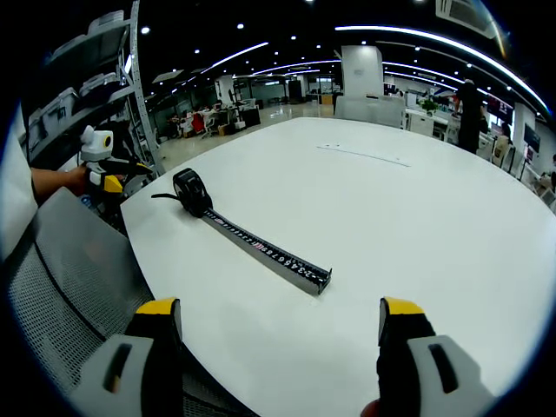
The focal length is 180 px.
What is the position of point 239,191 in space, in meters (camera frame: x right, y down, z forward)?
(-0.090, -0.051, 0.385)

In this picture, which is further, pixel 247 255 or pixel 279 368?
pixel 247 255

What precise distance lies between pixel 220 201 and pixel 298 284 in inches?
9.58

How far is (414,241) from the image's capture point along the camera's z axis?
21.9 centimetres

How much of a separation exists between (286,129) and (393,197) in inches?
26.19

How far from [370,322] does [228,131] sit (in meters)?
4.58

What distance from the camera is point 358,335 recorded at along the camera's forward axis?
14.0cm

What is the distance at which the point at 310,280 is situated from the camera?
190 mm

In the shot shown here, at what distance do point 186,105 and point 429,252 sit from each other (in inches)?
267.03

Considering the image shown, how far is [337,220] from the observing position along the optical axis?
27.9 centimetres

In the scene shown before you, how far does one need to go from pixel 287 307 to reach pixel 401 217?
23.4cm

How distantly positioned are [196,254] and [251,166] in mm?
310

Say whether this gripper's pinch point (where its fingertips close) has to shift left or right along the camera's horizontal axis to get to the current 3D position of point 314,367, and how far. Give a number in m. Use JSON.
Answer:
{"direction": "right", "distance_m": 0.026}

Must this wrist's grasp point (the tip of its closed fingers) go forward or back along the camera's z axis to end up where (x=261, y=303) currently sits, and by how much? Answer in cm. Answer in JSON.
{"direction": "forward", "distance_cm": 6.0}

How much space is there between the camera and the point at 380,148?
1.750 feet

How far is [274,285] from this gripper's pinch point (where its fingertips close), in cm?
8.1

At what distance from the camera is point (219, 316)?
0.572 ft

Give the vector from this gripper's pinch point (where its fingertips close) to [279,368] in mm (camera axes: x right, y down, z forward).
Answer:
(-6, 80, 0)

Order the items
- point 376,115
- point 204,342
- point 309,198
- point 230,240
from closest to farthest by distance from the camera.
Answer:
point 204,342 → point 230,240 → point 309,198 → point 376,115

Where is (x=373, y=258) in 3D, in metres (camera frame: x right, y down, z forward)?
(0.119, 0.056, 0.212)

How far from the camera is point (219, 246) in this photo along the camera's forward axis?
26.4cm

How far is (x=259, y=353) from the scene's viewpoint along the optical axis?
14.0 cm

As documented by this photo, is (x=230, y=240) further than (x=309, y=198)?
No

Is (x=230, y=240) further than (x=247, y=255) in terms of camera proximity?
Yes

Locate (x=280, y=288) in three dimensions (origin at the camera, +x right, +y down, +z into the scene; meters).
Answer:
(-0.001, 0.084, 0.198)

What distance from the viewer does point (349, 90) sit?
4.01 metres

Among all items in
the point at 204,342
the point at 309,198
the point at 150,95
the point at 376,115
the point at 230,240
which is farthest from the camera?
the point at 150,95
